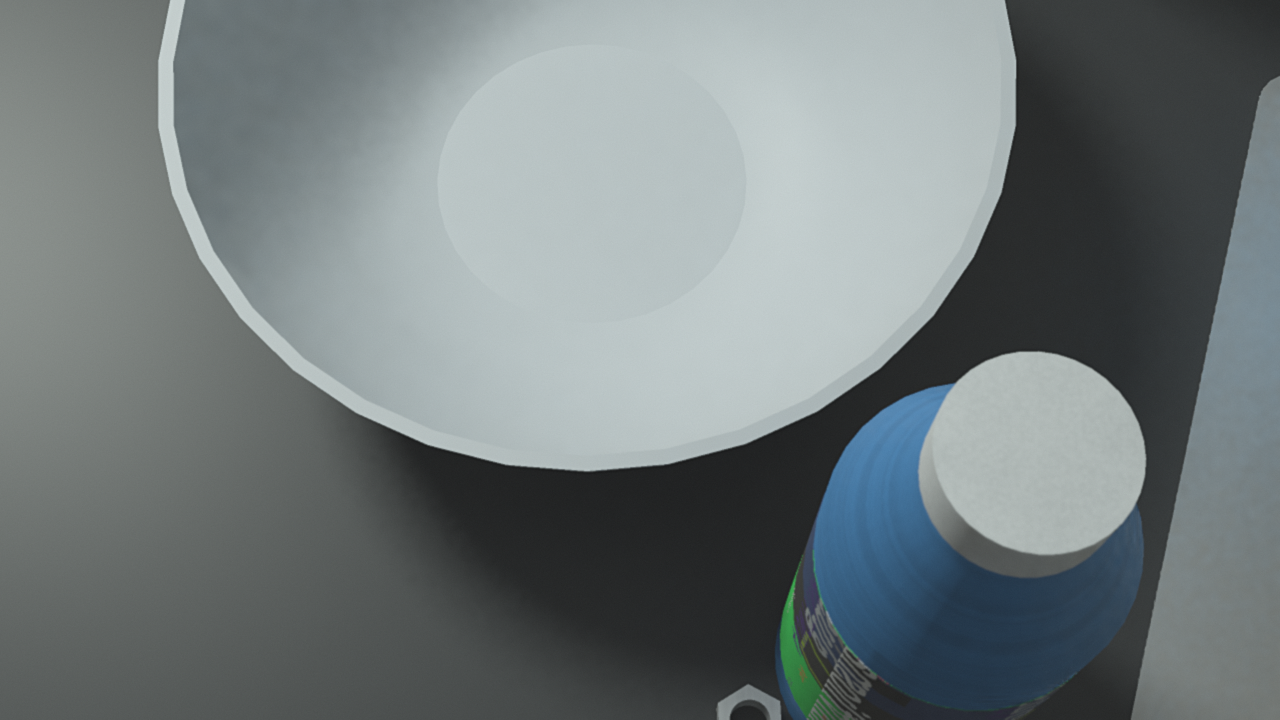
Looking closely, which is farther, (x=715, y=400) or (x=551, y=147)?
(x=551, y=147)

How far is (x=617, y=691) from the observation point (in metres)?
0.393

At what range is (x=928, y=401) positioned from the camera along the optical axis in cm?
30.0

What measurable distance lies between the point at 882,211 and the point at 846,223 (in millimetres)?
10

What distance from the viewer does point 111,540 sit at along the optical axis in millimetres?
404

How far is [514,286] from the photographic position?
1.383 ft

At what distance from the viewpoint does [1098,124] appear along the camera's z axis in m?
0.442

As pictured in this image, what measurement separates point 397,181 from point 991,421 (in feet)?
0.661

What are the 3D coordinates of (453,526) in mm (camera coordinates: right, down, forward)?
(-41, 36, 406)

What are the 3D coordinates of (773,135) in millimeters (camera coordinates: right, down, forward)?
(31, -52, 434)

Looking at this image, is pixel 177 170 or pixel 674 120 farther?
pixel 674 120

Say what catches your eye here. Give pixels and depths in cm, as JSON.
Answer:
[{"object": "bottle", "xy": [969, 549], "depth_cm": 26.6}]

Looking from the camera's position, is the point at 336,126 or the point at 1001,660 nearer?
the point at 1001,660

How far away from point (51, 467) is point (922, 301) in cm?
19.3

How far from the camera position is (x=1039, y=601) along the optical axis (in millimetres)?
278

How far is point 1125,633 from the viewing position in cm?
39.9

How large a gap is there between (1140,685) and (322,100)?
0.722 feet

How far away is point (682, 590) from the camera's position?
0.401 metres
